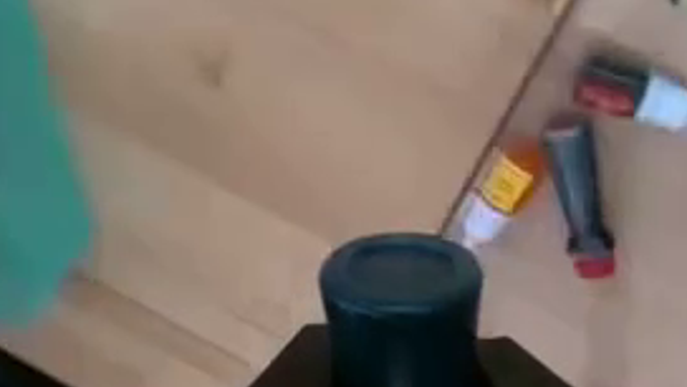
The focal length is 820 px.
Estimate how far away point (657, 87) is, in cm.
30.3
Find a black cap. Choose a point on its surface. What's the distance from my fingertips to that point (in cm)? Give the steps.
Where the fingertips would meet: pixel (404, 363), depth ≈ 10.9 cm
Black cap: pixel (400, 279), depth ≈ 9.2 cm
Ahead = object depth - fingertip depth = 9.2 - 10.9 = -1.7 cm
Right of the fingertips ≈ -0.2 cm
Down from the fingertips ≈ -1.2 cm
Total distance = √(ahead² + right² + down²) = √((-1.7)² + (-0.2)² + (-1.2)²) = 2.1 cm
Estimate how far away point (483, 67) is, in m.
0.328
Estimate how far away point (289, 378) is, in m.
0.087
